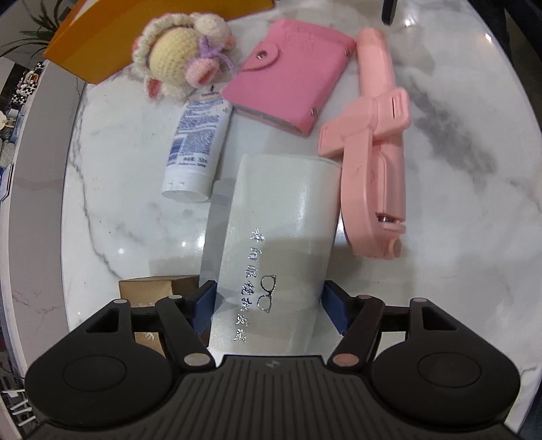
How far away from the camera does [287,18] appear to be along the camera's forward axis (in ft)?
0.639

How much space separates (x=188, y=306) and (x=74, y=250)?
0.268 meters

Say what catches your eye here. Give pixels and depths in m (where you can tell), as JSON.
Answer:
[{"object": "gold box", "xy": [152, 288], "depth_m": 0.156}, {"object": "pink selfie stick", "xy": [376, 162], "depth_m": 0.115}, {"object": "white glasses case", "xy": [274, 237]}, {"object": "marble counter", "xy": [457, 237], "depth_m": 0.145}, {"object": "white tube", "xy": [196, 149], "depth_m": 0.175}]

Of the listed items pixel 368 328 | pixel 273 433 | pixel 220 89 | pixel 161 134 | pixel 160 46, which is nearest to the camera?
pixel 273 433

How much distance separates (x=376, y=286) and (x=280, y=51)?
0.189 metres

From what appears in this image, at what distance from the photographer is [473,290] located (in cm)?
13.7

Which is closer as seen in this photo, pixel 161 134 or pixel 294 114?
pixel 294 114

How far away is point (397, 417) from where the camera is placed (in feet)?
0.128

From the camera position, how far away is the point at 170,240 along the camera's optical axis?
0.680ft

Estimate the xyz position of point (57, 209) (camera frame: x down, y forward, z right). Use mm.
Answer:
(-27, 268, -312)

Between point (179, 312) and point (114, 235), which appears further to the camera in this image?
point (114, 235)

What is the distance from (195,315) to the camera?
0.337ft

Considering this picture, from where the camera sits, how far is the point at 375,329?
0.075m

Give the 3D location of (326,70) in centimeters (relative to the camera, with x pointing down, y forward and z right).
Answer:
(-11.4, 15.6, 3.9)

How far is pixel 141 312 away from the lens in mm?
87

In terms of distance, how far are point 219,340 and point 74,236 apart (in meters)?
0.268

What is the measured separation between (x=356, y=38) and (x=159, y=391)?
0.249 m

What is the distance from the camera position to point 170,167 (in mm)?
176
